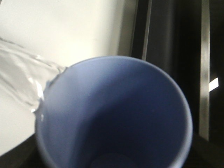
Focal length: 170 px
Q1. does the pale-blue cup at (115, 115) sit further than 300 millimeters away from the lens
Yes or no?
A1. No

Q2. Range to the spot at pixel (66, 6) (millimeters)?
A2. 404

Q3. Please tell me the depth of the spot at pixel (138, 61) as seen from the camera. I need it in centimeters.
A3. 10.0

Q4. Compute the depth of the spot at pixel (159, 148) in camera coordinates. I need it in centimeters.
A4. 10.2

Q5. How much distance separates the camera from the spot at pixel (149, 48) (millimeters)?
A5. 323

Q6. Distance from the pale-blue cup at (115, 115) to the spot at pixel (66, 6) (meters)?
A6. 0.356

